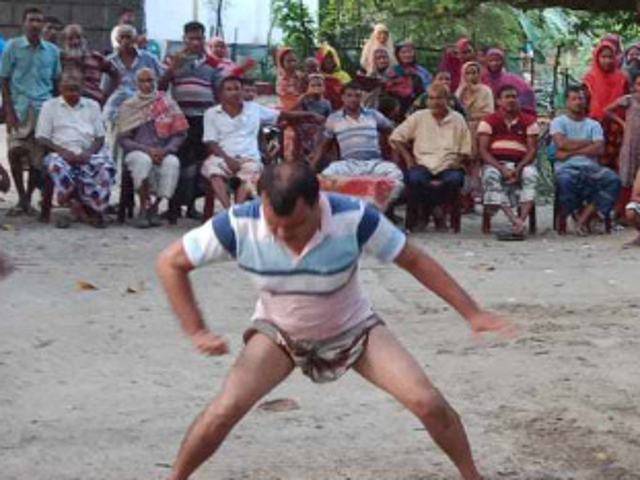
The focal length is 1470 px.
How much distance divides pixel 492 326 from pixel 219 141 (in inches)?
318

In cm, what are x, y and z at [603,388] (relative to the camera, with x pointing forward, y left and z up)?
(737, -144, -75)

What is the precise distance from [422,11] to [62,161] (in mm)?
6420

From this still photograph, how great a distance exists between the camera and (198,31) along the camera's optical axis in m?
13.5

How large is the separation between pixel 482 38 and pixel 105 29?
6.90 m

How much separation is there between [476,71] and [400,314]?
4.70 meters

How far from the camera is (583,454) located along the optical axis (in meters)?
6.22

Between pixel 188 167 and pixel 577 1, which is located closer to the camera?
pixel 188 167

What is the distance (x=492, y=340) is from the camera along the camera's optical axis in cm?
846

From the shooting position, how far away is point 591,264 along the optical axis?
11397 mm

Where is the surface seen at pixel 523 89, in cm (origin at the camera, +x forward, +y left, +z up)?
(1362, -189, 140)

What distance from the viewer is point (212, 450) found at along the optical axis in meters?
5.31

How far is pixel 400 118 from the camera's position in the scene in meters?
13.7

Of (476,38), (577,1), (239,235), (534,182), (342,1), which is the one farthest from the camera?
(476,38)

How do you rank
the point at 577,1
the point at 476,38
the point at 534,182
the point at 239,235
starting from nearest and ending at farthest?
1. the point at 239,235
2. the point at 534,182
3. the point at 577,1
4. the point at 476,38

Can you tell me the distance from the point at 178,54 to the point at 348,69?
4.17 m

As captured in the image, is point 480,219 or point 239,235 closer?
point 239,235

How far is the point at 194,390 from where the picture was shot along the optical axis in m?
7.35

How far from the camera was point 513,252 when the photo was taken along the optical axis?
12.0m

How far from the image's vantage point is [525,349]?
8270mm

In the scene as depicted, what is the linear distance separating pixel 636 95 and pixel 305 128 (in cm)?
295

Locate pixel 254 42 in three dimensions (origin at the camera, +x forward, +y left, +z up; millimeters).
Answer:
(35580, 1563, 4730)

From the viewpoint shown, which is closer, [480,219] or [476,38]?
[480,219]
